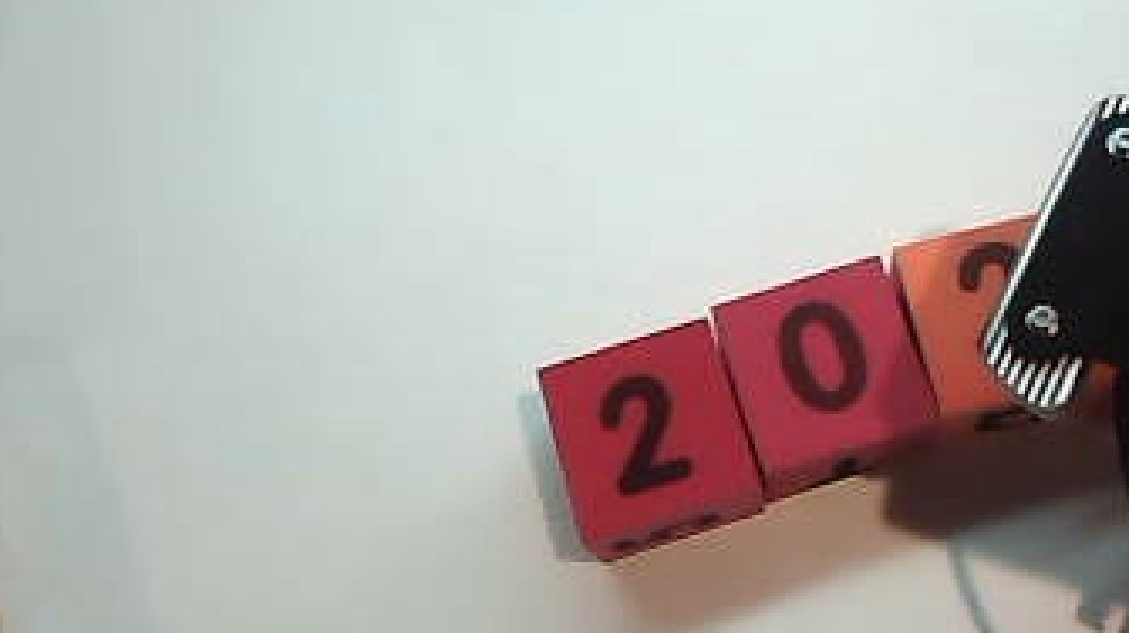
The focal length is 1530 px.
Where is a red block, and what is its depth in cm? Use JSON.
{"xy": [648, 425], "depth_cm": 42.0}
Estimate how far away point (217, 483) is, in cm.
47.0
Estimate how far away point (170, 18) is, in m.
0.53
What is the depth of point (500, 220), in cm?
49.6
